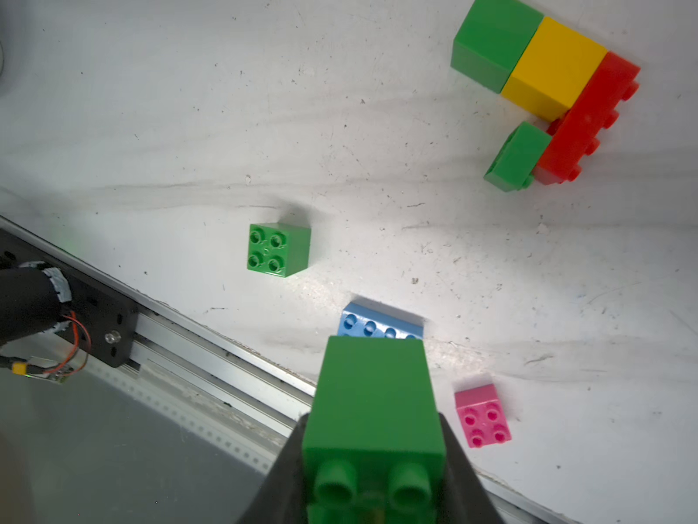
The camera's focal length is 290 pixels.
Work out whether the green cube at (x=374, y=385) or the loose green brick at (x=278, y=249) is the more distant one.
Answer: loose green brick
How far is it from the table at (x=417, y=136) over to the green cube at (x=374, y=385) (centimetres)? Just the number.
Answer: 18.2
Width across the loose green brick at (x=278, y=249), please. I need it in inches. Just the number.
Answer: 1.8
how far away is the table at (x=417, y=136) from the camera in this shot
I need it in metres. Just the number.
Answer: 0.215
